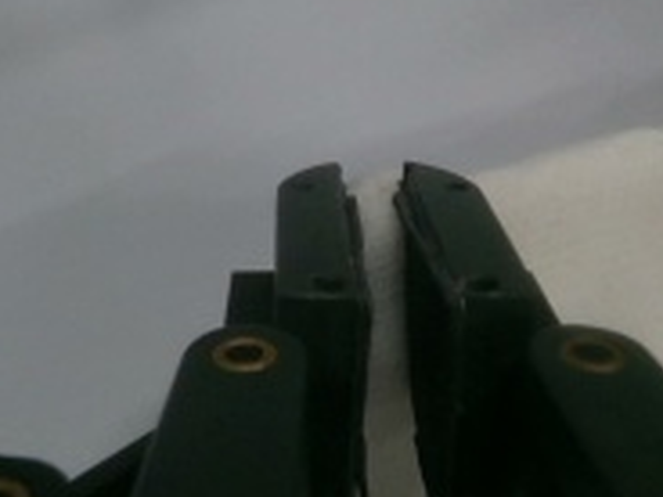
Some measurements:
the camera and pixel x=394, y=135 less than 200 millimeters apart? yes
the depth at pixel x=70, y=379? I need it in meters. about 0.123 meters
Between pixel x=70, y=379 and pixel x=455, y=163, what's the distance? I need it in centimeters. about 8.4 centimeters
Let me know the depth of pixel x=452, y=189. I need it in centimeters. about 9.8 centimeters
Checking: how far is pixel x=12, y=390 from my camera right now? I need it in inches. about 4.7 inches
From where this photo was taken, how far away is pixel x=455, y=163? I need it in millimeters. about 159 millimeters
